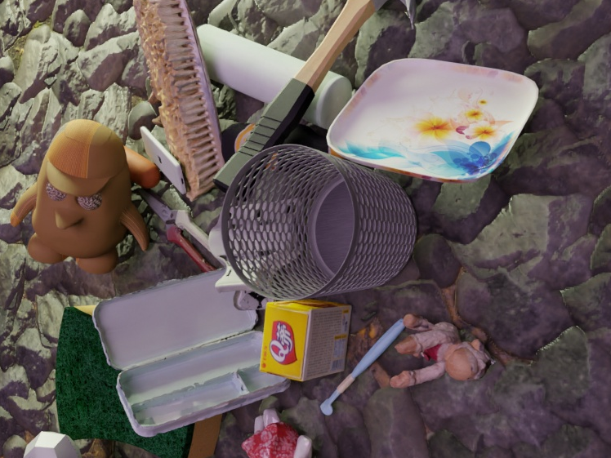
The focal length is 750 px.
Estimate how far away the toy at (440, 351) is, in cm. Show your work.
Edge pixels: (397, 351), (486, 351)
Real size parallel to the image plane ≈ 9.6 cm
Apparent size = 486 − 397 = 89 px
Distance = focal length × real size / apparent size = 750 × 9.6 / 89 = 80.9 cm
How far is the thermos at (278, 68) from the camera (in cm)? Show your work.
Edge pixels: (196, 32), (352, 93)
Real size parallel to the image plane ≈ 21.1 cm
Apparent size = √((352 − 196)² + (93 − 32)²) = 168 px
Distance = focal length × real size / apparent size = 750 × 21.1 / 168 = 94.2 cm
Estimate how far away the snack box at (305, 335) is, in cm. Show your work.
Edge pixels: (262, 339), (348, 339)
Real size parallel to the image plane ≈ 10.0 cm
Apparent size = 348 − 262 = 86 px
Distance = focal length × real size / apparent size = 750 × 10.0 / 86 = 87.2 cm
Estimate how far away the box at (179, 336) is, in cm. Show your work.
Edge pixels: (105, 356), (257, 304)
Real size parallel to the image plane ≈ 19.8 cm
Apparent size = √((257 − 105)² + (356 − 304)²) = 161 px
Distance = focal length × real size / apparent size = 750 × 19.8 / 161 = 92.2 cm
